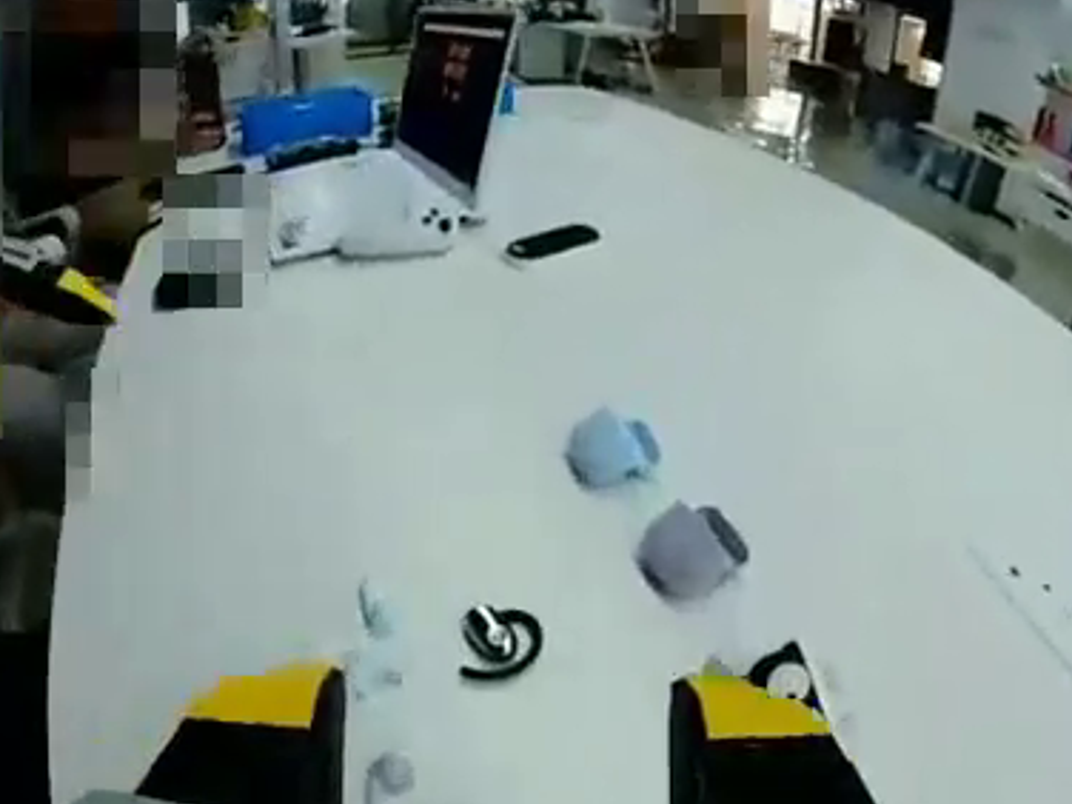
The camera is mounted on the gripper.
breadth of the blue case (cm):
6
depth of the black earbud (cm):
28
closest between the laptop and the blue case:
blue case
